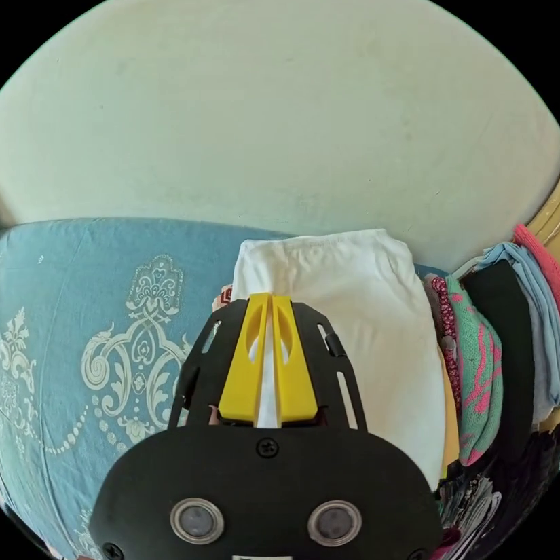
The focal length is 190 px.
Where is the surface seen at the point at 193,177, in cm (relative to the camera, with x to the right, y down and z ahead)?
(-19.3, -24.0, 37.9)

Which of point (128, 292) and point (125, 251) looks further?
point (125, 251)

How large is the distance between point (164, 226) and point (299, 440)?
52.9 centimetres

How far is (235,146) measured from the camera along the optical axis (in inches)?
13.26

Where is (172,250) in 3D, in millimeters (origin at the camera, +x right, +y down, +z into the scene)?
(-244, -74, 393)

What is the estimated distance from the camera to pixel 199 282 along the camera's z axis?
0.362 metres

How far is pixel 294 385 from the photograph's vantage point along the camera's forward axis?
6.4 cm

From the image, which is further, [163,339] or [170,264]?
[170,264]

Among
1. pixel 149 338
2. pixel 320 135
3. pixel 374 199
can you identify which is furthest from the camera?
pixel 374 199

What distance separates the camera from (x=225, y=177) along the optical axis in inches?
15.38

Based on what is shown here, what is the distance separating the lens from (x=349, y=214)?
48.3cm

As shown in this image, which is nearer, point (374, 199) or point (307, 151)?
point (307, 151)

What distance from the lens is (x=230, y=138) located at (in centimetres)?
32.2

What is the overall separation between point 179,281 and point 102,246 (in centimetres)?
25.8

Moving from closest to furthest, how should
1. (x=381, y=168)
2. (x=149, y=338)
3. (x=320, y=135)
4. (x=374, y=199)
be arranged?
(x=149, y=338) < (x=320, y=135) < (x=381, y=168) < (x=374, y=199)

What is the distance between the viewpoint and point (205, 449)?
0.121 ft

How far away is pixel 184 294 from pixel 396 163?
551 millimetres

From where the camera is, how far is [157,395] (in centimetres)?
22.4

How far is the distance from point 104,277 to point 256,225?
15.59 inches

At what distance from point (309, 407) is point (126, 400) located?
1.074 ft

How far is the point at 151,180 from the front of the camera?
36.2 cm

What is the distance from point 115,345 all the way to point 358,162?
613 millimetres

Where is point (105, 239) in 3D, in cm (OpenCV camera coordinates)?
(-44.6, -12.0, 36.0)
